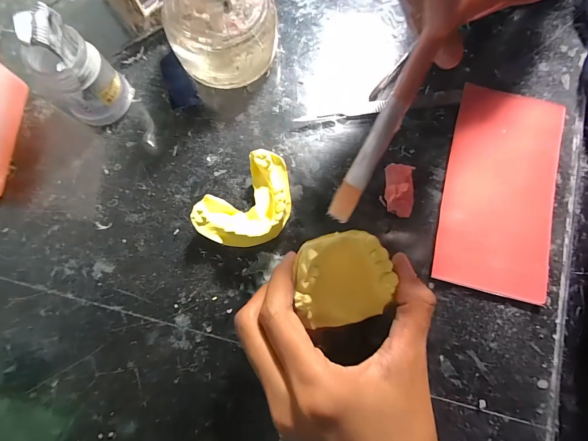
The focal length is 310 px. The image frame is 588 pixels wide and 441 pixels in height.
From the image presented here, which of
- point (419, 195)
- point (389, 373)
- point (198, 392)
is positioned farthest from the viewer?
point (419, 195)

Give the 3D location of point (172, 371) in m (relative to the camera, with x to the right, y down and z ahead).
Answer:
(-0.079, 0.098, 0.202)

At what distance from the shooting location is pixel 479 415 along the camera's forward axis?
0.650 ft

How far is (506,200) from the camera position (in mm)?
221

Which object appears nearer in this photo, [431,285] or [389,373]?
[389,373]

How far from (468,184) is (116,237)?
0.25 m

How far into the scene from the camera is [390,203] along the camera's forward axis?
0.21 metres

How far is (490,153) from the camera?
0.23m

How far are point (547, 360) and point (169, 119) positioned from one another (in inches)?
12.21

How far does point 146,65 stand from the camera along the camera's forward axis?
9.55 inches

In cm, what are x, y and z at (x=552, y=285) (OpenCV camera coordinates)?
(17.8, 4.5, 21.4)

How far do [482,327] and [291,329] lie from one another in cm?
14.5

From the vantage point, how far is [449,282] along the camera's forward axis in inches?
8.23

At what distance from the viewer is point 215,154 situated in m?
0.23

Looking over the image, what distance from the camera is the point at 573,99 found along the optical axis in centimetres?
23.7

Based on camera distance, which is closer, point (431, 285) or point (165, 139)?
point (431, 285)

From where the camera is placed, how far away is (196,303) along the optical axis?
0.21 m

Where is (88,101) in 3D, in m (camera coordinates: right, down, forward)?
(-0.137, -0.079, 0.207)

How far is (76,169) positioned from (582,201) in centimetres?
36.8

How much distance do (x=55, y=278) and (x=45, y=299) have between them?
1.5cm

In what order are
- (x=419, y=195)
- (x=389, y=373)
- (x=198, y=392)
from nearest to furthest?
(x=389, y=373), (x=198, y=392), (x=419, y=195)

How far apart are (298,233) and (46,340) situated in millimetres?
180

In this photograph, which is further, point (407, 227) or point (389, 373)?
point (407, 227)
